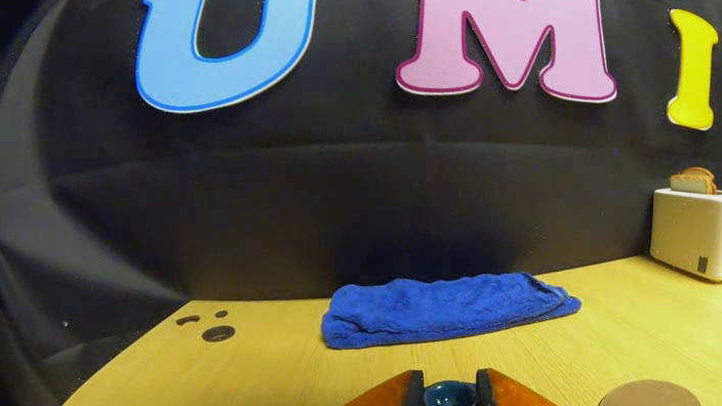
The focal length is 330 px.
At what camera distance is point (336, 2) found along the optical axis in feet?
1.245

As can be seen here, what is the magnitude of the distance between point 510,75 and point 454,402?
45.0 centimetres

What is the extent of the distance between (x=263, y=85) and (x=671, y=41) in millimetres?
710

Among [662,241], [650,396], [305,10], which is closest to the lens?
[650,396]

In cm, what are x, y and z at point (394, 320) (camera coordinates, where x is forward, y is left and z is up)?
(39.4, -3.7, -17.0)

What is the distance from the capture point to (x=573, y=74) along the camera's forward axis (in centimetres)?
38.4

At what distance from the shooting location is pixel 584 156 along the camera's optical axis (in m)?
0.424

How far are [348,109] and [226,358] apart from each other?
40.5 centimetres

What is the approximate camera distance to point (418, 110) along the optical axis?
424mm

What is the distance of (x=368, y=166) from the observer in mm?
453

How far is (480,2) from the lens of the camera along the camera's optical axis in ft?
1.198

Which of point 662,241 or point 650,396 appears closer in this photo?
point 650,396

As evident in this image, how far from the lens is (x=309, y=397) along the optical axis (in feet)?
0.909

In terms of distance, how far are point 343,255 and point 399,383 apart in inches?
15.18

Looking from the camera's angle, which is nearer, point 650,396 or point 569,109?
point 650,396

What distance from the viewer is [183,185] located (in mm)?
463

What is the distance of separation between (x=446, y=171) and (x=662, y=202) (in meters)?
0.434

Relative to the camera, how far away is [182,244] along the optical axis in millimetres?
506

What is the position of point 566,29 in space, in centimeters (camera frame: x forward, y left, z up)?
(36.4, -28.9, 31.6)

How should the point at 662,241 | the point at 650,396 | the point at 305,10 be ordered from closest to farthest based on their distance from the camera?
1. the point at 650,396
2. the point at 305,10
3. the point at 662,241

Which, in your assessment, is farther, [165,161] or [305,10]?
[165,161]

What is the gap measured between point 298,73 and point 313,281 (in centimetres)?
36.2

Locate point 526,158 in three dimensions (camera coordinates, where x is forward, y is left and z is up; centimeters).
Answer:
(43.4, -24.0, 7.9)
